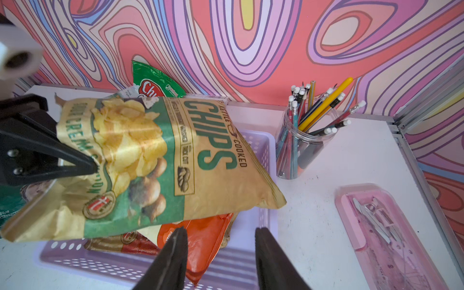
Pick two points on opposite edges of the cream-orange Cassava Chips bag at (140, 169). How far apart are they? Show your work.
Physical size ≈ 14.2 cm
Endpoints: (136, 98), (144, 227)
Size in the image = √((144 - 136)² + (227 - 98)²) = 129 px
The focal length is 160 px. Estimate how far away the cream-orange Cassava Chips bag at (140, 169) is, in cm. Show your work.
Depth = focal length · physical size / size in the image = 160 · 14.2 / 129 = 17.6 cm
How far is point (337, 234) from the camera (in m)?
0.307
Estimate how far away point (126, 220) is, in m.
0.172
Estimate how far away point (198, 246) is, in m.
0.245
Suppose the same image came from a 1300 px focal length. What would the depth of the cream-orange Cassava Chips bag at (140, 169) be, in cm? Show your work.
Depth = focal length · physical size / size in the image = 1300 · 14.2 / 129 = 143.1 cm
